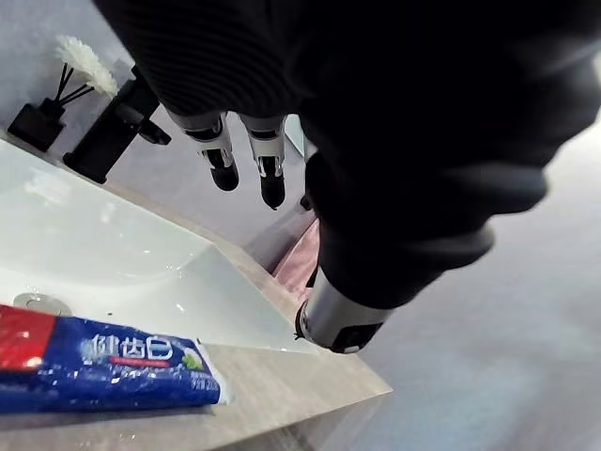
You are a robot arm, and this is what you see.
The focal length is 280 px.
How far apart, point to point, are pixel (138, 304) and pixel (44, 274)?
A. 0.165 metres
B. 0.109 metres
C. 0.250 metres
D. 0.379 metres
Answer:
B
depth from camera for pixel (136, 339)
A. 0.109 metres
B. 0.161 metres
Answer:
B
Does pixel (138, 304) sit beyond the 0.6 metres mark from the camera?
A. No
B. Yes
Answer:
A
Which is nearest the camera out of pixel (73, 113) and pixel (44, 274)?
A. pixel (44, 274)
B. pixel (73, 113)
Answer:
A
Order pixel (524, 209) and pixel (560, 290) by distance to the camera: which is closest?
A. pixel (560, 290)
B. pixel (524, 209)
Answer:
B
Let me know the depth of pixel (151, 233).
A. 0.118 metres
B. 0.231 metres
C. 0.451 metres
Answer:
C
